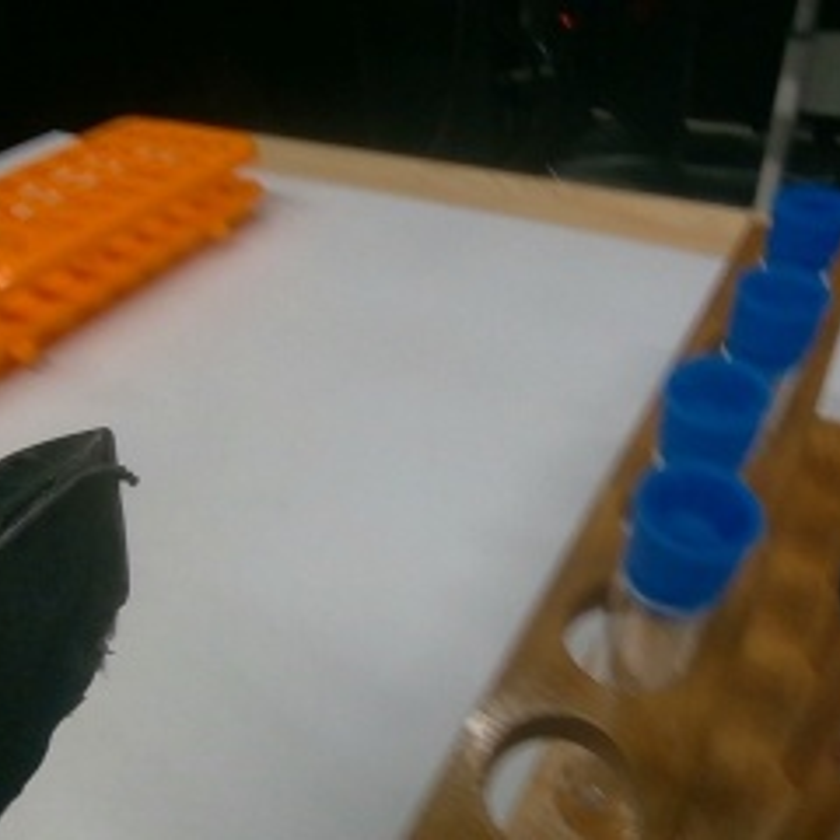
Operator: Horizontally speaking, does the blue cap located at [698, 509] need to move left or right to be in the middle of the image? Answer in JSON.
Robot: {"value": "left"}
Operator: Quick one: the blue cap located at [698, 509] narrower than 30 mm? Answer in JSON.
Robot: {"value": true}
